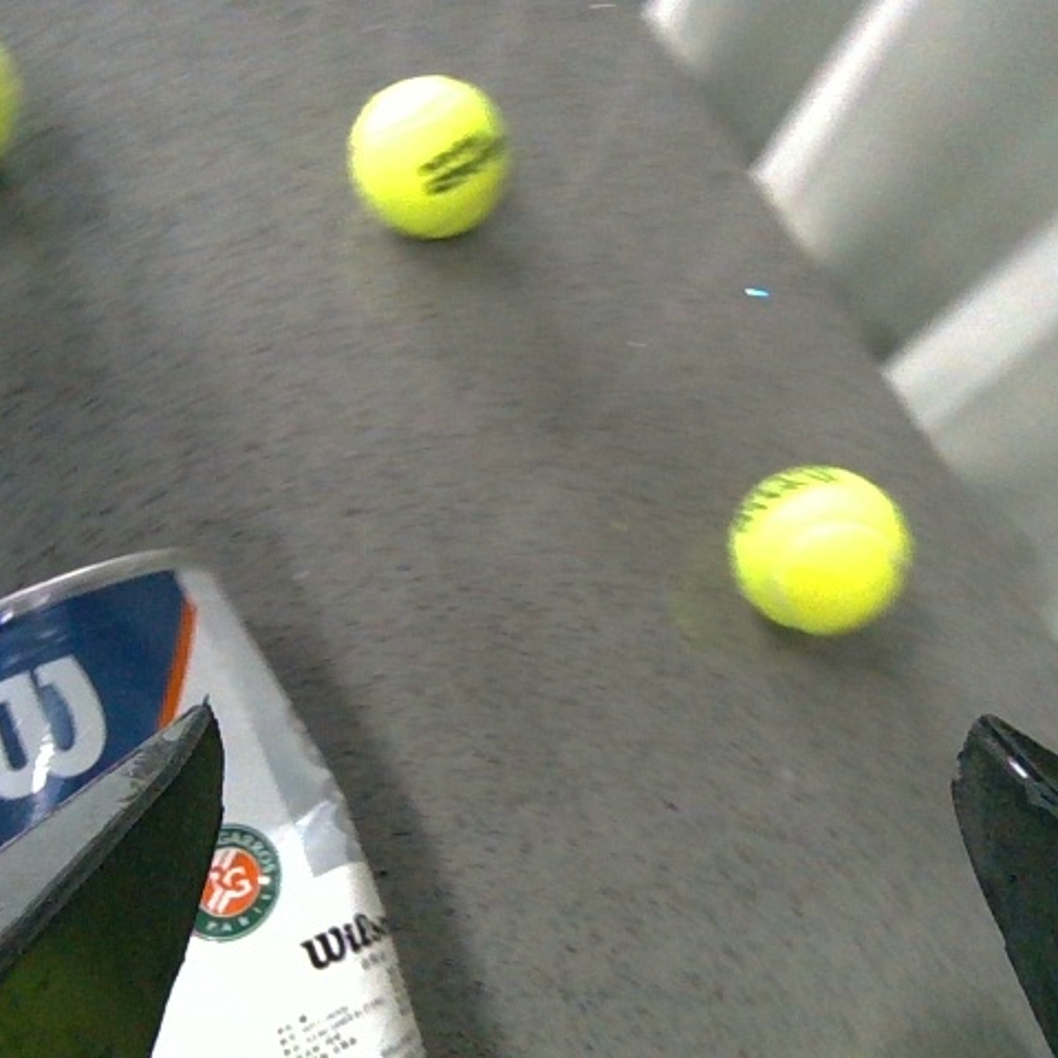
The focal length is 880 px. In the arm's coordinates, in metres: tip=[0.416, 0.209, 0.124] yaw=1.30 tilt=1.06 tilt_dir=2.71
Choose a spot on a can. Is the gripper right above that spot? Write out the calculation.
Can: at (76, 666)
Spot straight below the gripper: (358, 905)
Error right in the image ~ -0.083 m
Error up in the image ~ 0.052 m
Image right, in the arm's axes = (cos(yaw), sin(yaw)) = (cos(1.30), sin(1.30)) = (0.267, 0.964)
Image up, in the arm's axes = (-sin(yaw), cos(yaw)) = (-0.964, 0.267)
Move = error right * image right + error up * image up = -0.083 * (0.267, 0.964) + 0.052 * (-0.964, 0.267) = (-0.072, -0.066) m
New position = tip + move = (0.416, 0.209) + (-0.072, -0.066) = (0.344, 0.143) m
Length of the move = sqrt((-0.072)**2 + (-0.066)**2) = 0.098 m
Lined up (within 0.02 m)? 0.098 >= 0.02, so no
